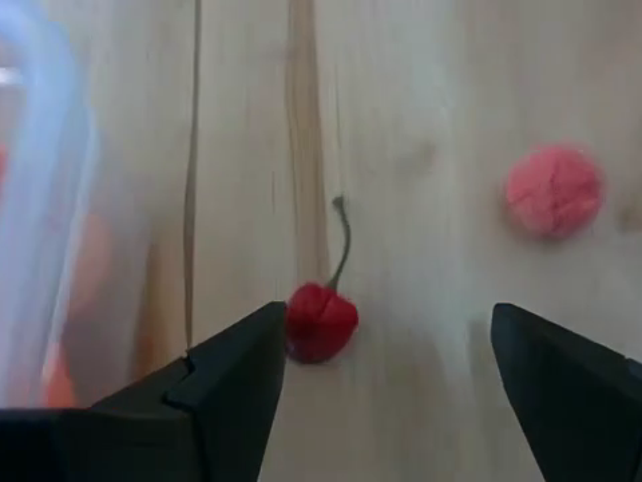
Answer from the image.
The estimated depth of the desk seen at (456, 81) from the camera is 6.1 inches.
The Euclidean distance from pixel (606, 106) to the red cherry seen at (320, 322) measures 4.9 inches.
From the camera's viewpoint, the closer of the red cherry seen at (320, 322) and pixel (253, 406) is pixel (253, 406).
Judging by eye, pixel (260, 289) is 5.6 inches from the camera.
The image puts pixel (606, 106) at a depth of 5.7 inches.
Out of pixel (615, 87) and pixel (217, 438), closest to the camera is pixel (217, 438).
